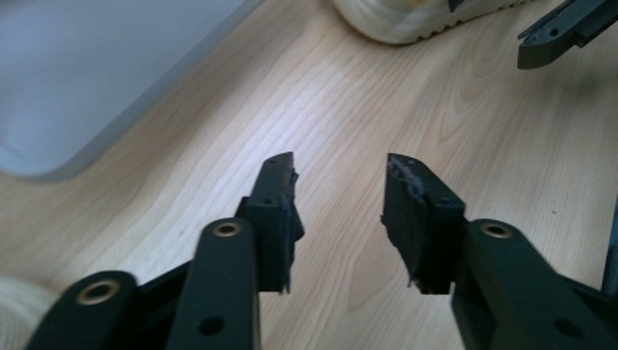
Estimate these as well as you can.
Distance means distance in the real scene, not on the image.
The estimated distance from the spot at (244,247) to the spot at (48,164) is 14.8 centimetres.
The estimated distance from the spot at (219,126) to the spot at (153,126) is 3.8 centimetres.
The estimated distance from the spot at (487,229) to the spot at (217,199) is 13.8 centimetres.
